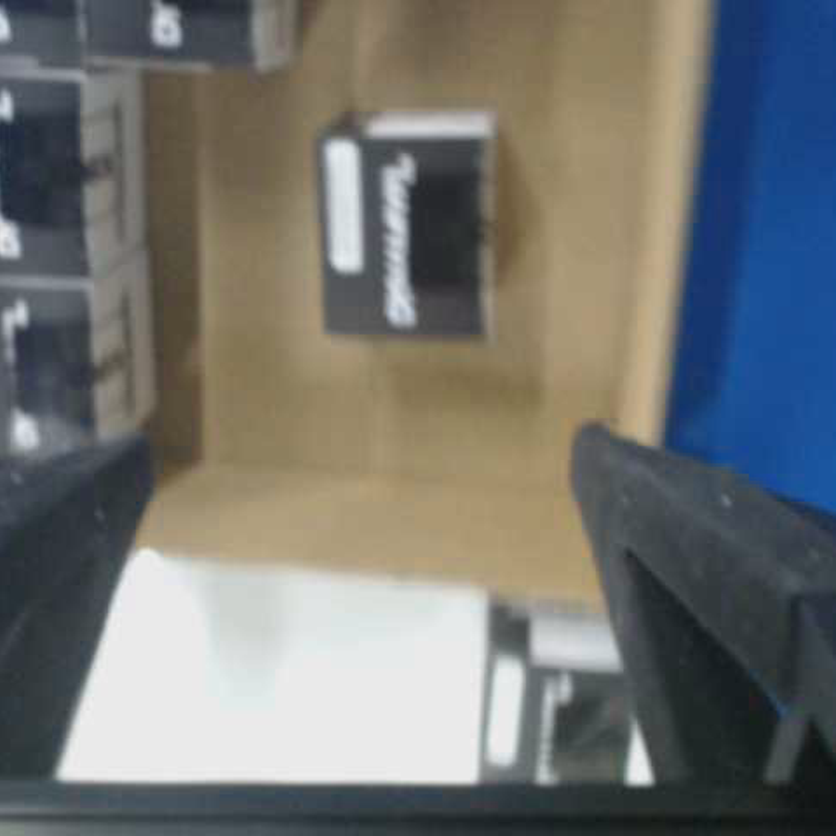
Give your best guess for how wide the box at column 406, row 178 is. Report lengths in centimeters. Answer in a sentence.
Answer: The real width of the box at column 406, row 178 is roughly 4.7 cm.
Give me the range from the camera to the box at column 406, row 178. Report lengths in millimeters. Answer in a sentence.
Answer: The camera is separated from the box at column 406, row 178 by 310 mm.
